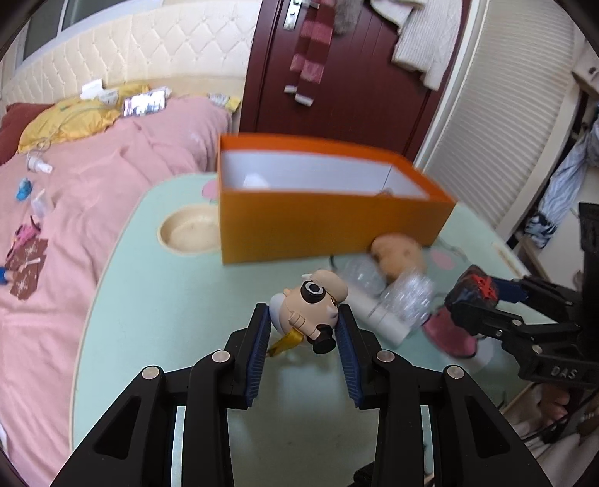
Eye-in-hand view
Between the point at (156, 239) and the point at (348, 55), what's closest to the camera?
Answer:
point at (156, 239)
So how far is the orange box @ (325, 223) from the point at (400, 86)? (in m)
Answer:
0.935
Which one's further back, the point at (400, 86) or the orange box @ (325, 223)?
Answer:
point at (400, 86)
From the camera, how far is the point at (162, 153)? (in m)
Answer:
0.394
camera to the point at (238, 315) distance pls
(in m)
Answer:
0.151
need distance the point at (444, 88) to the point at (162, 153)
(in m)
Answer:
1.064
